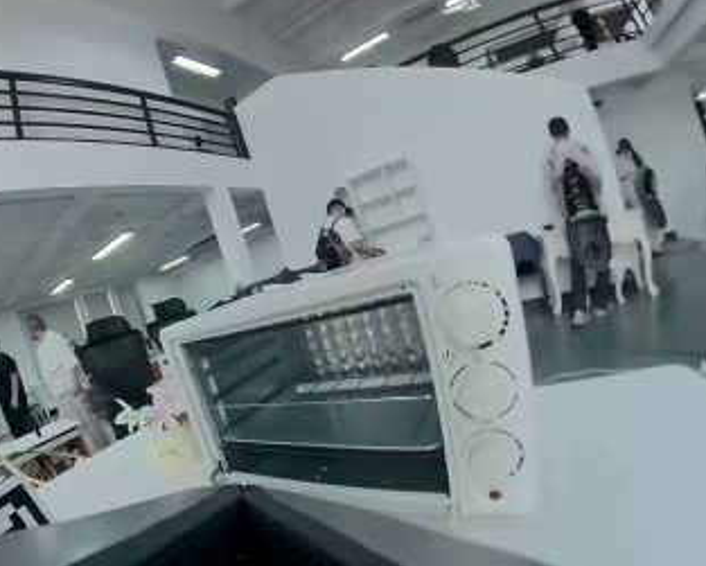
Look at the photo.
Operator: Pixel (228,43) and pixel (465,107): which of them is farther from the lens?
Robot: pixel (228,43)
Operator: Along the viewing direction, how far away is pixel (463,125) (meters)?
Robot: 3.60 m
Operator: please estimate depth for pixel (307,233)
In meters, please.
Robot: 4.30 m
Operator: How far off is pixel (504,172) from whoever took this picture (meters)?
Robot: 3.56 m
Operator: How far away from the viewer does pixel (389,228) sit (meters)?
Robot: 3.93 m
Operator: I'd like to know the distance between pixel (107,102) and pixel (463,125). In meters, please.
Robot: 3.69 m
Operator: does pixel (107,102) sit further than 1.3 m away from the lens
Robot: yep
